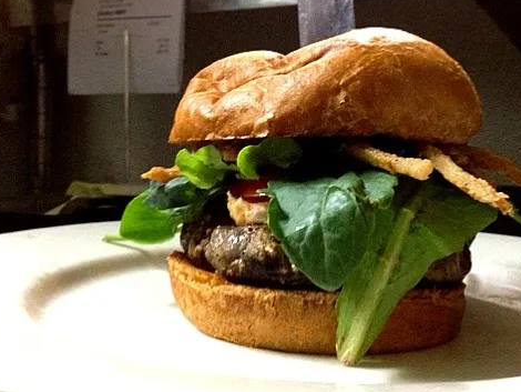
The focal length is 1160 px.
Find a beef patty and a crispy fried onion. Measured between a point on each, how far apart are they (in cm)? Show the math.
Beef patty: at (269, 255), depth ≈ 40.2 cm
Crispy fried onion: at (498, 168), depth ≈ 42.0 cm
Difference across the image ≈ 8.8 cm
Depth difference = 42.0 - 40.2 = 1.8 cm
Straight-line distance = √(difference across the image² + depth difference²) = √(8.8² + 1.8²) = 9.0 cm
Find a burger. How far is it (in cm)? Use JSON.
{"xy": [327, 198], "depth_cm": 38.0}
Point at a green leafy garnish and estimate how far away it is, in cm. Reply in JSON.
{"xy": [402, 260], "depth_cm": 38.3}
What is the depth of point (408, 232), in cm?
38.5
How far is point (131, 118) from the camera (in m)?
0.831
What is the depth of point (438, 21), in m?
0.722
